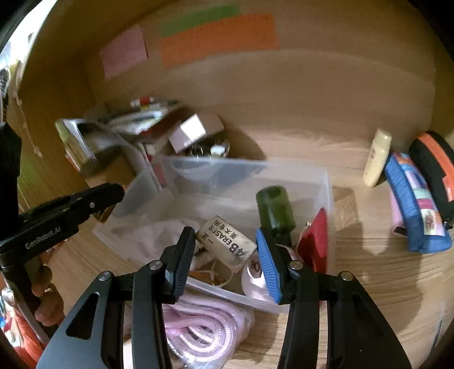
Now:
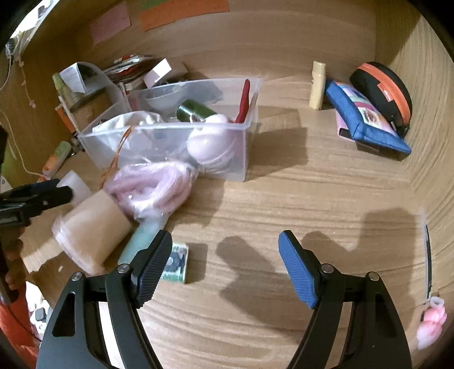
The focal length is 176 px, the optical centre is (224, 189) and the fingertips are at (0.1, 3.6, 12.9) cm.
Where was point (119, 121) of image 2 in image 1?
[148, 237]
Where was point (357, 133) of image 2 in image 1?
[415, 246]
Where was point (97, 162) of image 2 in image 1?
[117, 253]
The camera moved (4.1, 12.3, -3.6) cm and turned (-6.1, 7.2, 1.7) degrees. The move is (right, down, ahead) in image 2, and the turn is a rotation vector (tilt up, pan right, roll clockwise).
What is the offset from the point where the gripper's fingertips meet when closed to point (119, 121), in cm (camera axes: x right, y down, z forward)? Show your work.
Match in image 1: (148, 237)
Lens distortion: too large to triangulate
Depth by eye ≈ 19.0 cm
Right of the camera ≈ -13.9 cm
Down from the camera ≈ -9.0 cm
From the fingertips = (right, down, depth) - fingertips = (-13.9, -9.0, 19.0) - (0.1, 3.6, 12.9) = (-14.0, -12.6, 6.1) cm
Between the fingers? no
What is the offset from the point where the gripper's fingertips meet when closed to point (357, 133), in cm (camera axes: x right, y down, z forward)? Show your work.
Match in image 1: (415, 246)
Lens distortion: too large to triangulate
Depth by eye ≈ 17.3 cm
Right of the camera ≈ 17.4 cm
Down from the camera ≈ -7.3 cm
From the fingertips = (right, down, depth) - fingertips = (17.4, -7.3, 17.3) - (0.1, 3.6, 12.9) = (17.3, -10.9, 4.4) cm
Between the fingers? no
